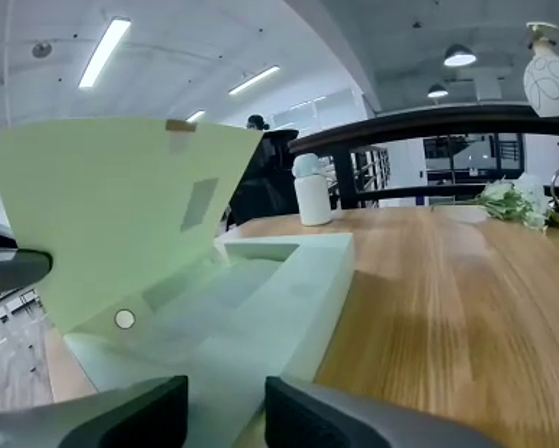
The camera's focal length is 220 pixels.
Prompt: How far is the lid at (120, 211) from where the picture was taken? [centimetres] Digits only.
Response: 18.1

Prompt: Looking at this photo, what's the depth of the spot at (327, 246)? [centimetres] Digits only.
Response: 28.0

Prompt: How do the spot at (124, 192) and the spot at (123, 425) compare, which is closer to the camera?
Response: spot at (123, 425)

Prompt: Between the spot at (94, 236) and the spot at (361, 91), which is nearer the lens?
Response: spot at (94, 236)

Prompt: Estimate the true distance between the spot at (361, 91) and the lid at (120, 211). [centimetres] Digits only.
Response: 577.2

